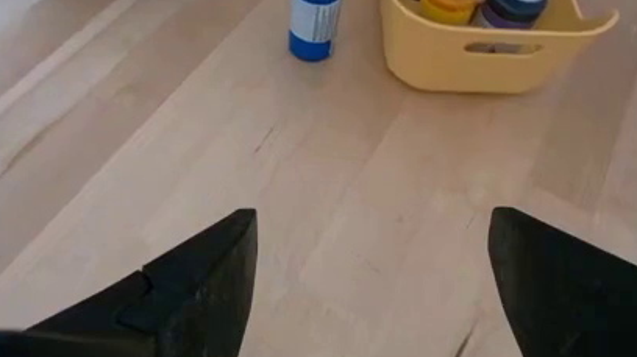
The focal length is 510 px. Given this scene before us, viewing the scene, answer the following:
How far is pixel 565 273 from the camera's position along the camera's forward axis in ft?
0.25

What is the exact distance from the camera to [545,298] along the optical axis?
75mm

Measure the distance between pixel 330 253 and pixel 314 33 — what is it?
0.15m

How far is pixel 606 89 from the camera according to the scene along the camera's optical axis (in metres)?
0.38

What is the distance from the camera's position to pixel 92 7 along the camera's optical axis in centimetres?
37.5

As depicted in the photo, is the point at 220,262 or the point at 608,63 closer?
the point at 220,262

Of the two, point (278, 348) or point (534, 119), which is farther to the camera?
point (534, 119)

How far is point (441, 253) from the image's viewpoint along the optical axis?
30.8cm

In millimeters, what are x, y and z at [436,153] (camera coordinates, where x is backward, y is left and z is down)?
(-340, -79, -17)

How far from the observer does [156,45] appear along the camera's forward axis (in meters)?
0.36

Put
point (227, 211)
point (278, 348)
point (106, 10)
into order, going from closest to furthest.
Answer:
point (278, 348) < point (227, 211) < point (106, 10)

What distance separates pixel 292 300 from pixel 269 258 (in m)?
0.03

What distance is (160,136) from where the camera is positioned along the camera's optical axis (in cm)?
32.9

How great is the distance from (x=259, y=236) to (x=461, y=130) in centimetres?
15.7

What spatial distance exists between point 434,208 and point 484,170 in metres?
0.05

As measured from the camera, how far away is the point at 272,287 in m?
0.29

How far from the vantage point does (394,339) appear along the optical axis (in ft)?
0.93

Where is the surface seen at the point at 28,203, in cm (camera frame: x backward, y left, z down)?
(-30.2, 17.4, 1.5)

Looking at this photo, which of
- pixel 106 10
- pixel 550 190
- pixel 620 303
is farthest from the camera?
pixel 106 10

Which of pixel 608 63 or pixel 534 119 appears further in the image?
pixel 608 63

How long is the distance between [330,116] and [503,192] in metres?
0.12

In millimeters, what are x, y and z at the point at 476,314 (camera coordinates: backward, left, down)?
(-294, -90, 77)

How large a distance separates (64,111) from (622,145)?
384mm
